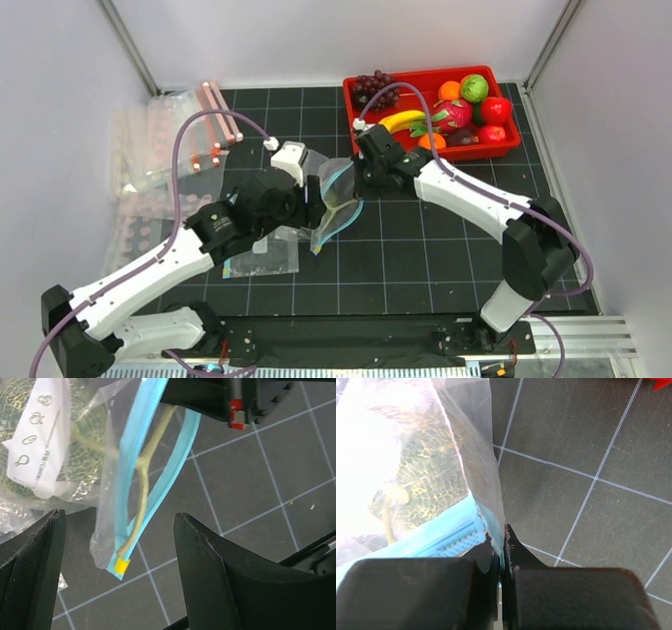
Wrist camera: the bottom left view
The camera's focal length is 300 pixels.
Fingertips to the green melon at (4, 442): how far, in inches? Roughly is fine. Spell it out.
Five inches

